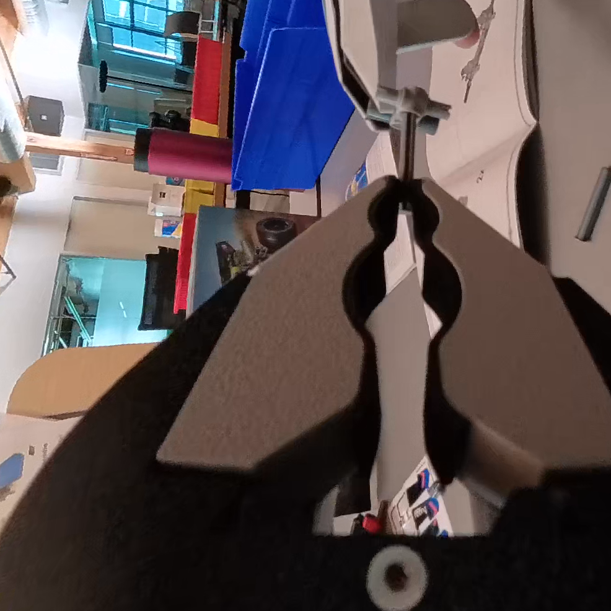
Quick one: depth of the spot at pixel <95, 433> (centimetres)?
Estimated at 7.8 centimetres.

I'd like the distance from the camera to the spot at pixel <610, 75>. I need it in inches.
Roughly 6.8 inches from the viewpoint.

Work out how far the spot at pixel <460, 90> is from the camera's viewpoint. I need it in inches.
I'd say 11.0 inches.

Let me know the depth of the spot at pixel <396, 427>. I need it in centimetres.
37.6 centimetres from the camera.

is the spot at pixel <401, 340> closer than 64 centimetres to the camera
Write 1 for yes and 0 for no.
1

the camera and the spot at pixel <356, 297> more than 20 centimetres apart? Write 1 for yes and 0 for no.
0

